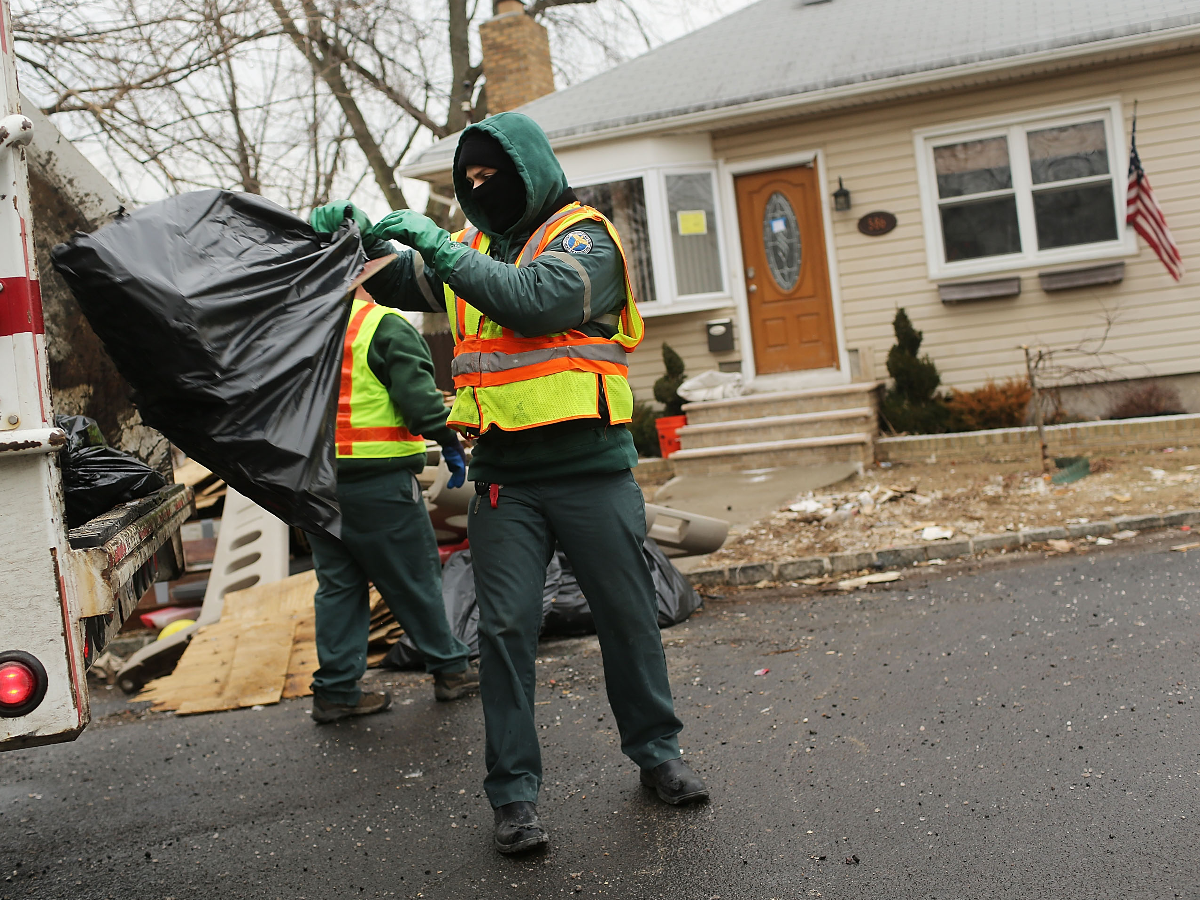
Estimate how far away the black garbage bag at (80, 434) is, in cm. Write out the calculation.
Edge pixels: (56, 415), (106, 443)
Physical span ≈ 18.6 cm
Apparent span = √((106 − 56)² + (443 − 415)²) = 57 px
Focal length ≈ 1110 px
Depth = focal length × physical span / apparent span = 1110 × 18.6 / 57 = 362.2 cm
